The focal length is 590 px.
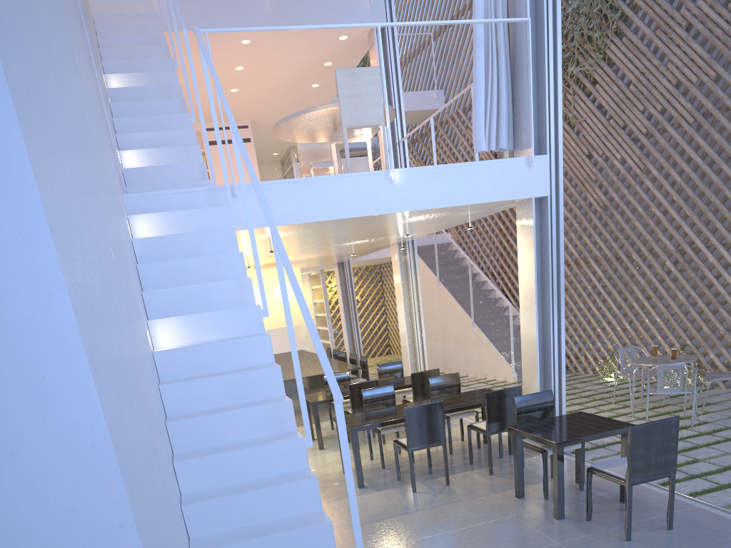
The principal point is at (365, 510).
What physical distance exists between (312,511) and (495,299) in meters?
4.92

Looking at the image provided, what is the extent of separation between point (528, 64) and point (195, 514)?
2391 millimetres

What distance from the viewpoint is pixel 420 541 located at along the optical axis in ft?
7.51

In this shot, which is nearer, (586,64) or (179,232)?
(179,232)

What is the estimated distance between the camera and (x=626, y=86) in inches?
161

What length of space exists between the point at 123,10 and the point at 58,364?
414 centimetres

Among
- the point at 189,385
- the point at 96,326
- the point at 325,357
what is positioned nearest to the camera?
the point at 96,326

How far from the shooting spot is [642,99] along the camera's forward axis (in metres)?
3.98

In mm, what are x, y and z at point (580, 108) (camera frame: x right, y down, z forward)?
(1637, -3053, 4466)

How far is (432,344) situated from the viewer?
631 cm

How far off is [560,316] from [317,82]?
11.3 ft

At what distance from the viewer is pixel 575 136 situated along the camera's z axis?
15.0ft

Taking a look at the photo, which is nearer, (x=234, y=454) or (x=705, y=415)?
(x=234, y=454)

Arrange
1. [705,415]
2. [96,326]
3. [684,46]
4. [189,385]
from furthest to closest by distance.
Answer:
[684,46] > [705,415] > [189,385] > [96,326]

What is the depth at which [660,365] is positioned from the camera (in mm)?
3106

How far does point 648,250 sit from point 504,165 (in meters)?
2.28

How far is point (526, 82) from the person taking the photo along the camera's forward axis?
8.29 feet

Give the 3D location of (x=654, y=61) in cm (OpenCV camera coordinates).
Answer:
(189, -293, 383)

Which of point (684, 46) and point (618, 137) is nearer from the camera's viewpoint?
point (684, 46)

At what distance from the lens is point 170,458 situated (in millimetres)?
1583

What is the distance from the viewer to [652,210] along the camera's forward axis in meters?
4.12

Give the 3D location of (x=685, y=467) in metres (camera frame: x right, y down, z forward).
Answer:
(1.45, -0.19, 2.65)

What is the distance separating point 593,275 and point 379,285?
406 centimetres
